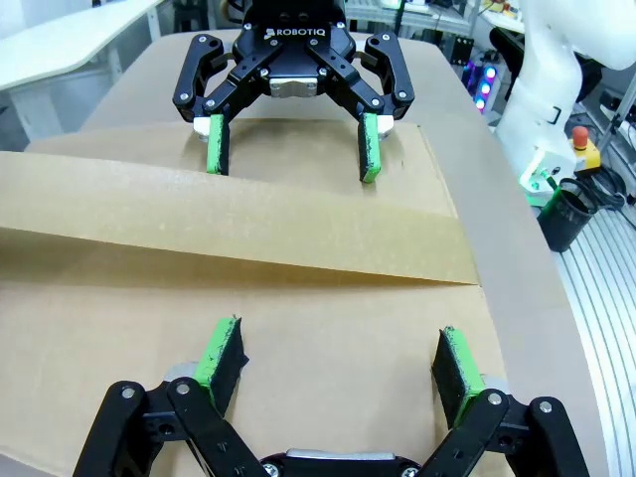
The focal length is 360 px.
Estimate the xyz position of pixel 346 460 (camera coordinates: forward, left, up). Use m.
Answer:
(0.076, -0.007, -0.052)

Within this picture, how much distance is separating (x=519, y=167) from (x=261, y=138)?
498 mm

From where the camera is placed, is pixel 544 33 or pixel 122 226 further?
pixel 544 33

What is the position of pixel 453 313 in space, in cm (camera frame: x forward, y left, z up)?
(16.8, -6.7, -3.5)

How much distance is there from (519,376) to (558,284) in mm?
121

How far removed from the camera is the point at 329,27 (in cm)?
21.9

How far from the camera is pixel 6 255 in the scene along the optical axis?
17.1cm

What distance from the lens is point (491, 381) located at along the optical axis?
103 mm

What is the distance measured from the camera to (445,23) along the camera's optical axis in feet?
4.014

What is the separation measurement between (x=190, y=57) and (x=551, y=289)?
37.4cm

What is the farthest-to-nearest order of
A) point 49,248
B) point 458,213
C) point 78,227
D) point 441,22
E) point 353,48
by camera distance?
point 441,22, point 458,213, point 353,48, point 49,248, point 78,227

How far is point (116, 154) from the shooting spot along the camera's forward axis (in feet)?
0.751

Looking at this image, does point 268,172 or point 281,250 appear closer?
point 281,250

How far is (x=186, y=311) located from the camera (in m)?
0.159

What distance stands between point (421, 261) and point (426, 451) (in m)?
0.095

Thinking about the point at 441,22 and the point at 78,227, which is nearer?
the point at 78,227

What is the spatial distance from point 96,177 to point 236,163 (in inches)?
3.77

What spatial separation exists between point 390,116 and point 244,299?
0.139 metres

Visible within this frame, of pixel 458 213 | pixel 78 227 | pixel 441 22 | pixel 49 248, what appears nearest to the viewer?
pixel 78 227

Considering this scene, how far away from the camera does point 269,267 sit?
181mm

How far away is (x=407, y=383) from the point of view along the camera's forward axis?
0.147 meters

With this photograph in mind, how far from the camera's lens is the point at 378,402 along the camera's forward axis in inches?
5.57

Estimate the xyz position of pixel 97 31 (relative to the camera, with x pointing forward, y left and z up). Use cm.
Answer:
(73.2, 60.5, 58.2)
